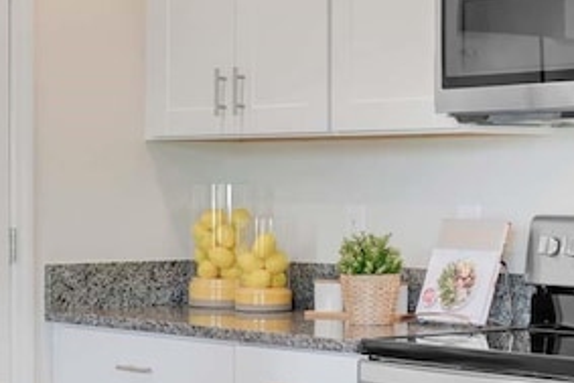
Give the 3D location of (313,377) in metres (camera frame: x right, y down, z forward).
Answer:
(0.06, 0.42, 3.78)

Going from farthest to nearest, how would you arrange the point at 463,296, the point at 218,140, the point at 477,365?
the point at 218,140
the point at 463,296
the point at 477,365

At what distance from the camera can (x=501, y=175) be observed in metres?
4.18

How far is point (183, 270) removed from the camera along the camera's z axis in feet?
16.1

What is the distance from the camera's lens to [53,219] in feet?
15.2

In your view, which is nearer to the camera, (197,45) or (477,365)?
(477,365)

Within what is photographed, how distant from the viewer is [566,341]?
3.66 metres

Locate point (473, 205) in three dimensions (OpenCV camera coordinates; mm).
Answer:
(476, 36, 4249)

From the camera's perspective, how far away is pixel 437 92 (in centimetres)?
383

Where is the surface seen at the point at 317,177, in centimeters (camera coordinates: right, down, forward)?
(9, -4, 470)

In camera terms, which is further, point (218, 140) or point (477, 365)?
point (218, 140)

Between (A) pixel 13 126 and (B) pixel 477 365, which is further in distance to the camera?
(A) pixel 13 126

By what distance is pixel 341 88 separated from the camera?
416cm

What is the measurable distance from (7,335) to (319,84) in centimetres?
111

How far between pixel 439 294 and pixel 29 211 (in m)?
1.19

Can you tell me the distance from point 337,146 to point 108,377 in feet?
2.96

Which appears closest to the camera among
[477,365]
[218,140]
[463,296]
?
[477,365]

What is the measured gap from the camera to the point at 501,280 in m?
4.11

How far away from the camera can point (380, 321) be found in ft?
13.4

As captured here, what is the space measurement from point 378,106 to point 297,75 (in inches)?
12.1

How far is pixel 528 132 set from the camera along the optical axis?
4.00 meters

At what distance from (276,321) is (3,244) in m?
0.81

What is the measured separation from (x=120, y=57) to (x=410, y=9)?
43.0 inches
